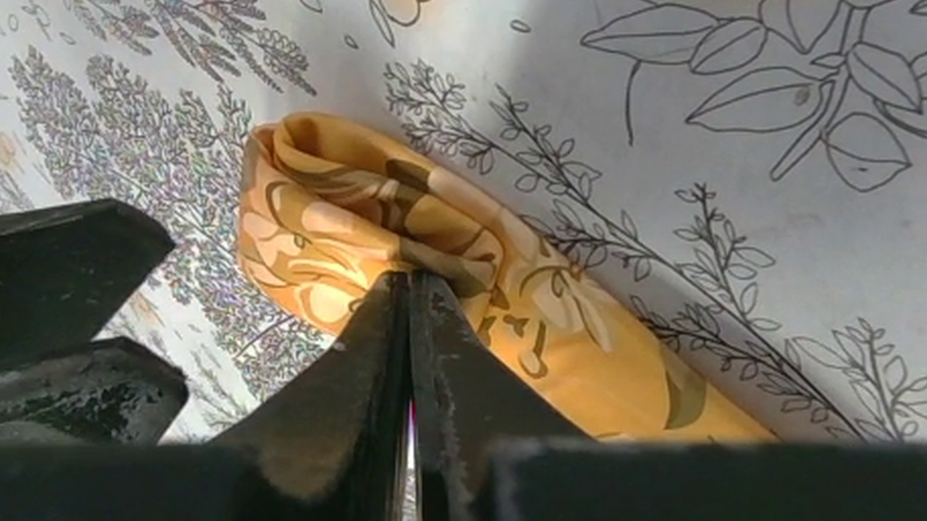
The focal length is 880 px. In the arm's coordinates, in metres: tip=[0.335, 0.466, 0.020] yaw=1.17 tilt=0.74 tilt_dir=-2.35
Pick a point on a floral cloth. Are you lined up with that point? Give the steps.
Floral cloth: at (355, 211)
Going straight down, the gripper lands at: (459, 248)
Error right in the picture ≈ -0.009 m
Error up in the picture ≈ 0.014 m
Picture right, in the arm's axes = (cos(yaw), sin(yaw)) = (cos(1.17), sin(1.17)) = (0.390, 0.921)
Picture up, in the arm's axes = (-sin(yaw), cos(yaw)) = (-0.921, 0.390)
Move = error right × picture right + error up × picture up = -0.009 × (0.390, 0.921) + 0.014 × (-0.921, 0.390) = (-0.016, -0.003) m
Target = tip + move = (0.335, 0.466) + (-0.016, -0.003) = (0.319, 0.463) m
Distance to move = √((-0.016)² + (-0.003)²) = 0.016 m
Lined up (within 0.02 m)? 0.016 < 0.02, so yes
